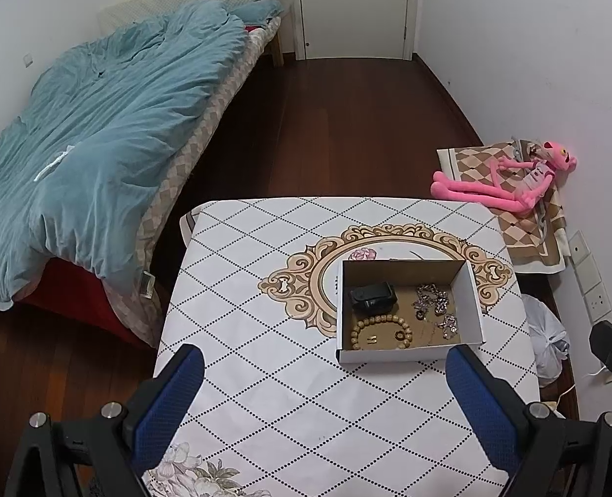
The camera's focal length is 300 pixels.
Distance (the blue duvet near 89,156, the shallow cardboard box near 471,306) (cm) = 70.0
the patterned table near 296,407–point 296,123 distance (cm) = 144.5
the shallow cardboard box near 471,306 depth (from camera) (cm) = 34.5
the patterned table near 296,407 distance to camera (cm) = 34.9
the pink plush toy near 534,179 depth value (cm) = 69.1
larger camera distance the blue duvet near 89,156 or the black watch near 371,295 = blue duvet
